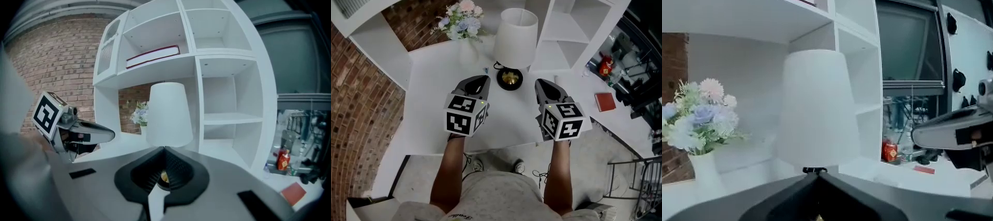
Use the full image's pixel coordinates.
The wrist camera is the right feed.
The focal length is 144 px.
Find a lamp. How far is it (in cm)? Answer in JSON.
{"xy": [817, 111], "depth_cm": 19.9}
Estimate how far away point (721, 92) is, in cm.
31.2
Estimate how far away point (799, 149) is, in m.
0.20
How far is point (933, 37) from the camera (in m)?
1.19
